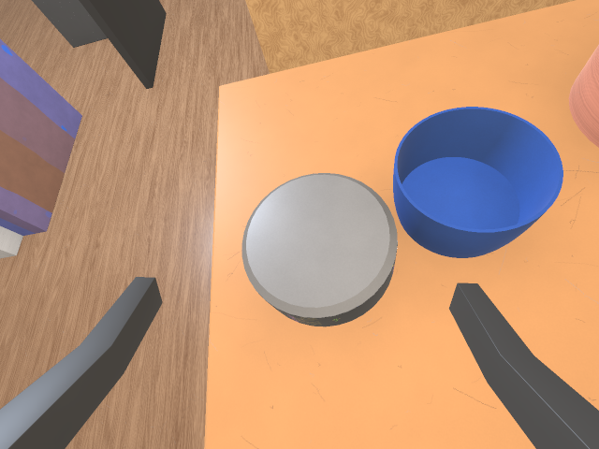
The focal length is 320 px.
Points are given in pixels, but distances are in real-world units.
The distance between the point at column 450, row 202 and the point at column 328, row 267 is 9 cm.
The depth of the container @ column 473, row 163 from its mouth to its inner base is 4 cm.
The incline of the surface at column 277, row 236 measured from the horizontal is 0 degrees.
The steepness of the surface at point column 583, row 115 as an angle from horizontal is 90 degrees.
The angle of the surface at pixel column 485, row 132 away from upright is 2 degrees.
